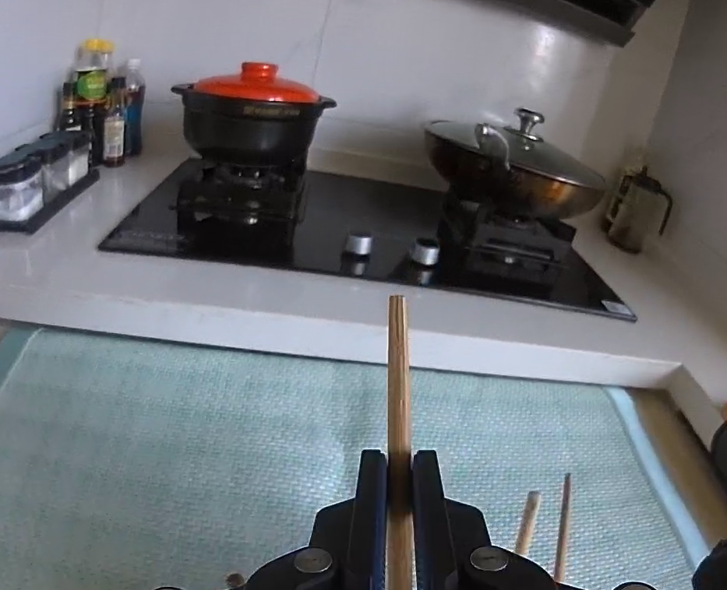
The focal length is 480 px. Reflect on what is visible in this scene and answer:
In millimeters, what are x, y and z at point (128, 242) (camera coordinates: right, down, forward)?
(-302, -73, 569)

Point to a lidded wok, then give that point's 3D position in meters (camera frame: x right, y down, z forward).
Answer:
(516,170), at (0.204, -0.172, 0.619)

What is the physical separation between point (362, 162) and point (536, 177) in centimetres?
47.5

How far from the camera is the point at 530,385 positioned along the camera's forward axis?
21.32 inches

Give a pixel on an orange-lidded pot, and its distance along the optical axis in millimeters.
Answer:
[255, 116], 625 millimeters

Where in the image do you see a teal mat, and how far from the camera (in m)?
(126, 474), 0.353 m

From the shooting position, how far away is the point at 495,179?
0.648m

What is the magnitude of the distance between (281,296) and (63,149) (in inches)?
18.60

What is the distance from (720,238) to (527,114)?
461 millimetres

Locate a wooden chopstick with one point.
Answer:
(397, 373)

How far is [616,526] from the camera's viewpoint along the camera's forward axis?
0.386 meters

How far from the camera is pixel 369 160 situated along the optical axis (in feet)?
3.332

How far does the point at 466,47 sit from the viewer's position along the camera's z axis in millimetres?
901

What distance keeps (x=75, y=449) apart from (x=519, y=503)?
16.29 inches

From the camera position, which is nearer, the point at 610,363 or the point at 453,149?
the point at 610,363

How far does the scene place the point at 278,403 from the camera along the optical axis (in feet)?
1.504

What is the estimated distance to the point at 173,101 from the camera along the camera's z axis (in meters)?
0.910

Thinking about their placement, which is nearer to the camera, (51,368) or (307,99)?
(51,368)

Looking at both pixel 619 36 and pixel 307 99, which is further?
pixel 619 36

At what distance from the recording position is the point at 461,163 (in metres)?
0.671

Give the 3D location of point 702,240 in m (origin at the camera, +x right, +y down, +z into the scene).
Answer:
(0.680, -0.128, 0.798)

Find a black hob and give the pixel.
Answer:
(368, 233)
